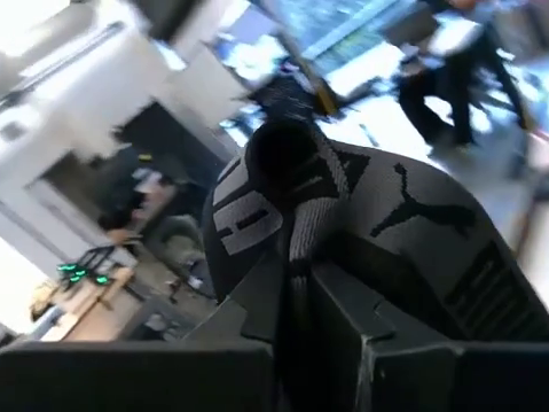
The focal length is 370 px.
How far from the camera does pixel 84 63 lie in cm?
357.2

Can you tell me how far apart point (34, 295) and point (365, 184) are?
13.962ft

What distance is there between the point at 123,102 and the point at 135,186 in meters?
0.95

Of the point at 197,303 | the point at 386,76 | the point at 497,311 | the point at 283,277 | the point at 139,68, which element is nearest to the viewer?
the point at 283,277

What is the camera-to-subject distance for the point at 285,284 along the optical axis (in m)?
0.10

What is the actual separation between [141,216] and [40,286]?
131.9 cm

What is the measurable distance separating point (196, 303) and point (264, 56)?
2273mm

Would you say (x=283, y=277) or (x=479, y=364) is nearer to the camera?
(x=479, y=364)

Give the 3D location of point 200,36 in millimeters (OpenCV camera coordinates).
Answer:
(-672, -1523, 3318)

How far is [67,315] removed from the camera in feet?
9.65

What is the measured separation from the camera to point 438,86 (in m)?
2.30

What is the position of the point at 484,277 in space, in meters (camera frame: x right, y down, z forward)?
(0.065, 0.022, 0.118)

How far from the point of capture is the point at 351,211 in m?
0.11

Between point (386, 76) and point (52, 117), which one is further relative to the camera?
point (52, 117)

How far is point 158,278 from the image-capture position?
328.8 cm

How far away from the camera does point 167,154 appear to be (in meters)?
3.46

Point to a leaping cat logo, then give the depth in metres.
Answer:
(415, 211), 0.116 metres

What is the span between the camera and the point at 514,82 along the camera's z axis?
6.617 ft
